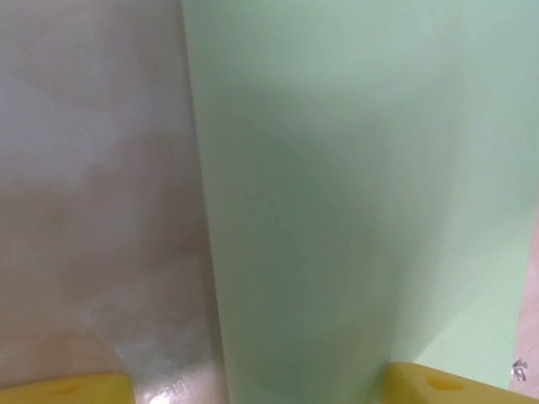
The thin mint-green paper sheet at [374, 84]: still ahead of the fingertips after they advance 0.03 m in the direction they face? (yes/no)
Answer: No.
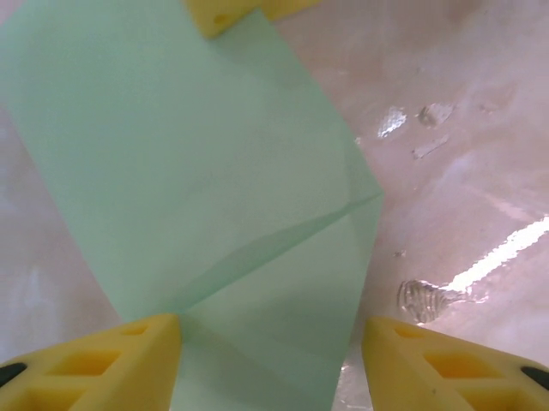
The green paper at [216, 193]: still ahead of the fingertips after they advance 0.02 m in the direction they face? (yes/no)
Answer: Yes.
